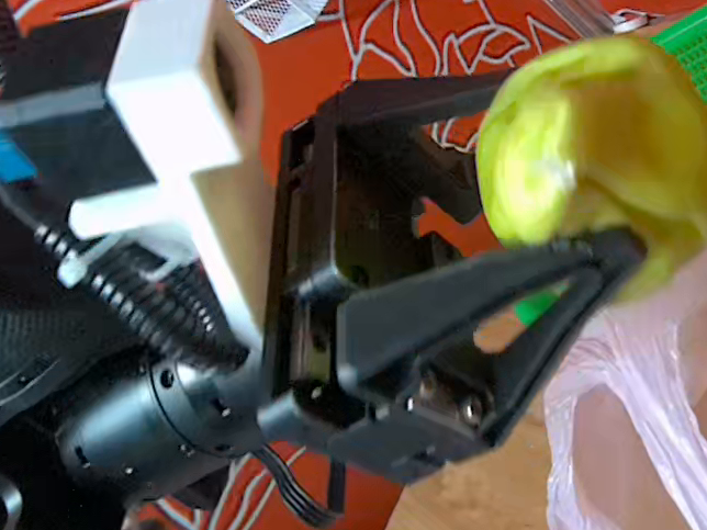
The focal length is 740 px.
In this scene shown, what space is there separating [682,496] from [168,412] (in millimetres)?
188

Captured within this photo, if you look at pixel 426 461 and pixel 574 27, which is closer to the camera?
pixel 426 461

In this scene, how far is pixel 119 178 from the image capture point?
18.0cm

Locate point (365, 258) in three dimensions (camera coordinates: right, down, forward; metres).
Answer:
(0.005, -0.003, 0.217)

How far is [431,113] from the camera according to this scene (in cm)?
22.5

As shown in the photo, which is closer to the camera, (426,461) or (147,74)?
(147,74)

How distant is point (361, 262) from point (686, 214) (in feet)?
0.297

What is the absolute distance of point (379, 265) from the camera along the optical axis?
221 millimetres

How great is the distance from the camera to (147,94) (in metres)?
0.163

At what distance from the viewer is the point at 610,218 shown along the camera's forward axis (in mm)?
178

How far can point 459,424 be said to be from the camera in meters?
0.214

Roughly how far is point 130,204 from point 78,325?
79mm

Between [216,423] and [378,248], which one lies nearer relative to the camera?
[378,248]

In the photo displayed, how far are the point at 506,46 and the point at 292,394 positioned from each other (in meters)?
0.773

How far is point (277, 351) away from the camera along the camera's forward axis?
0.686ft

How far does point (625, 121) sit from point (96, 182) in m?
0.124

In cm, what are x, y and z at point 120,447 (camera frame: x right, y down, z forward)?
(-7.0, 5.1, 27.5)

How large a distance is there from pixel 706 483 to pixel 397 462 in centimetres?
13.1

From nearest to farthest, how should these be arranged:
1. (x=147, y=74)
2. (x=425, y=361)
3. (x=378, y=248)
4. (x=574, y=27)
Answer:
(x=147, y=74), (x=425, y=361), (x=378, y=248), (x=574, y=27)

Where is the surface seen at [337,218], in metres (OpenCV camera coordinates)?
(-0.003, -0.013, 0.216)

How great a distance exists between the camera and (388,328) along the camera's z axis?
0.192 m

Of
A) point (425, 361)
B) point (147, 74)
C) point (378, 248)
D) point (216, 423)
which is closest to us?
point (147, 74)

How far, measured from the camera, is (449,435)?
0.215 m
